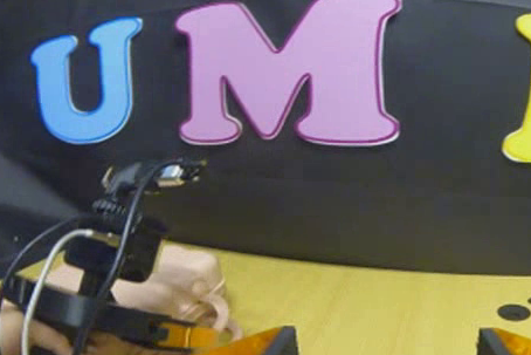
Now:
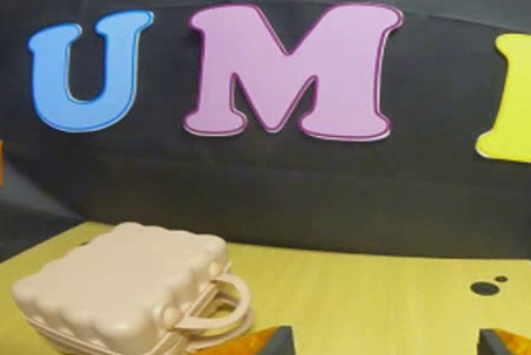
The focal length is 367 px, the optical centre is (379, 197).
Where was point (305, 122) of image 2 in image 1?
[302, 126]
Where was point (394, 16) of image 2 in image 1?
[391, 1]
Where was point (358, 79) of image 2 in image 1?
[357, 74]
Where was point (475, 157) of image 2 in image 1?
[502, 161]
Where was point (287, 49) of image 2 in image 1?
[275, 46]
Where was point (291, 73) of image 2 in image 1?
[283, 72]
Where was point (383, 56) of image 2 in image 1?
[382, 47]
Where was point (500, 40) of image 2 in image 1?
[521, 21]
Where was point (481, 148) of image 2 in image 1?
[509, 150]
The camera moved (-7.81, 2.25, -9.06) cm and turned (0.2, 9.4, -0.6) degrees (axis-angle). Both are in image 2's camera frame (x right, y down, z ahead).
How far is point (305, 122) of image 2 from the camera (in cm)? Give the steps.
Same point in image 1: (302, 126)
Lens distortion: too large to triangulate
Depth ≈ 62.0 cm
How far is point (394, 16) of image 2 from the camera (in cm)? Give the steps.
Same point in image 1: (391, 1)
Lens distortion: too large to triangulate
Depth ≈ 55.1 cm
